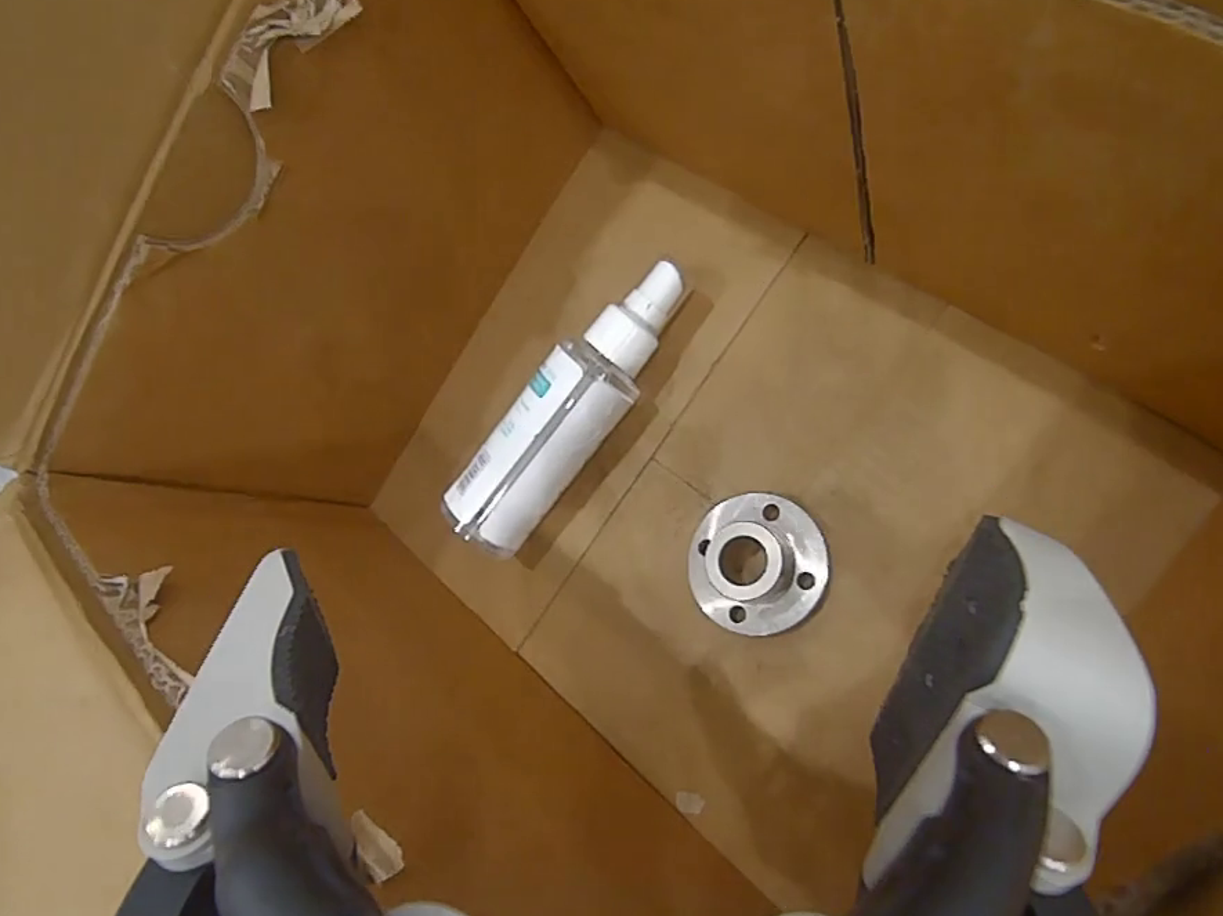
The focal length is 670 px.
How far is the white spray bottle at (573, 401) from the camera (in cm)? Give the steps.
Real size: about 13.8 cm
Edge pixels: (466, 539), (678, 268)
Size in pixels = sqrt((678 - 466)^2 + (539 - 268)^2) = 344 px
Distance = focal length * real size / size in pixels = 670 * 13.8 / 344 = 26.9 cm
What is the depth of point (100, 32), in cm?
16.4
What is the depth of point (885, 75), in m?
0.15
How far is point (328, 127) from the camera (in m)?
0.21
